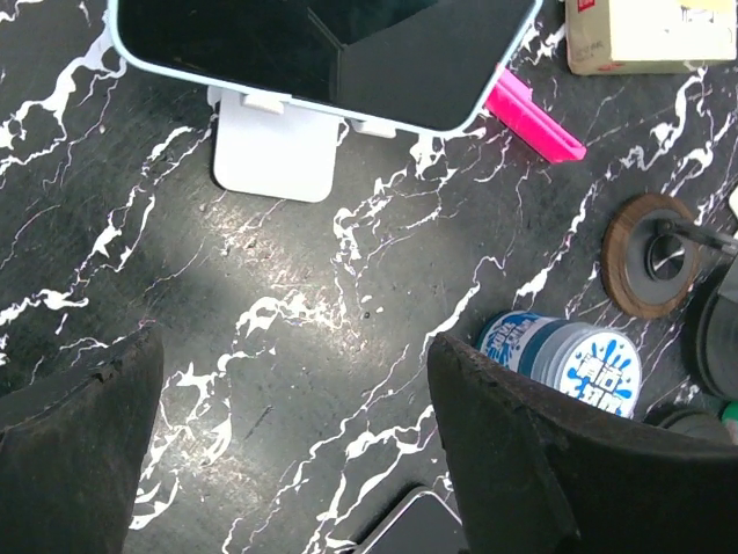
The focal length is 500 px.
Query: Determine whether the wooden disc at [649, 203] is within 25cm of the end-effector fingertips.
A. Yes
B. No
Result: B.
